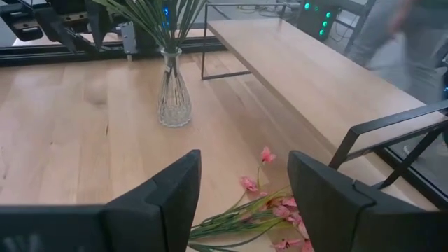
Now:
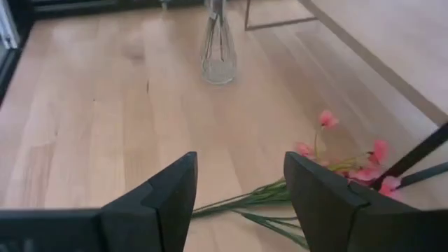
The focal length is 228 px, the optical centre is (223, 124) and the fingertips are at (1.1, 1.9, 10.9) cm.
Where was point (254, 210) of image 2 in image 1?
[200, 240]
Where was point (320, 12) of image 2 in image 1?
[253, 69]
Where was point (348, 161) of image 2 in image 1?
[284, 189]
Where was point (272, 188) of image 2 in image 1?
[219, 219]
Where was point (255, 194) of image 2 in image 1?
[203, 226]
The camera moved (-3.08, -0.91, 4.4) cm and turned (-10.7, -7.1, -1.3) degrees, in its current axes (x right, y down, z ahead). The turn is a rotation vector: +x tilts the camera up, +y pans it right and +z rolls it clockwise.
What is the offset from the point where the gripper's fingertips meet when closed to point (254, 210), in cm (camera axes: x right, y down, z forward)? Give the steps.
Match in image 1: (200, 240)
Lens distortion: small
With the camera's turn undone = (200, 240) rotated by (10.7, 7.1, 1.3) degrees = (227, 190)
Parallax in x = 227 - 254 = -27 px
Pixels from centre = 227 - 223 = 4 px
Depth = (focal length * move right - pixels from centre * move ahead) / parallax = (228 * (-3.08) - 4 * 4.4) / (-27) = (-702.24 - 17.6) / (-27) = -719.84 / (-27) = 26.7 cm
Right of the camera = (x - centre x) * depth / focal length = (254 - 223) * 26.7 / 228 = 3.6 cm
Down from the camera = (y - centre y) * depth / focal length = (210 - 124) * 26.7 / 228 = 10.1 cm
Offset = (right, down, depth) - fingertips = (3.6, 10.1, 26.7) - (1.1, 1.9, 10.9) = (2.5, 8.2, 15.8) cm
If I closed now, would that point be between the fingertips? no
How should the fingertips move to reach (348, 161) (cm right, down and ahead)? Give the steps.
Match in image 1: (284, 189)
Lens distortion: small
With the camera's turn undone = (284, 189) rotated by (10.7, 7.1, 1.3) degrees = (312, 148)
Parallax in x = 312 - 348 = -36 px
Pixels from centre = 312 - 223 = 89 px
Depth = (focal length * move right - pixels from centre * move ahead) / parallax = (228 * (-3.08) - 89 * 4.4) / (-36) = (-702.24 - 391.6) / (-36) = -1093.84 / (-36) = 30.4 cm
Right of the camera ~ 16.9 cm
Down from the camera ~ 5.0 cm
Offset = (right, down, depth) - fingertips = (16.9, 5.0, 30.4) - (1.1, 1.9, 10.9) = (15.8, 3.1, 19.5) cm
If I closed now, would that point be between the fingertips? no
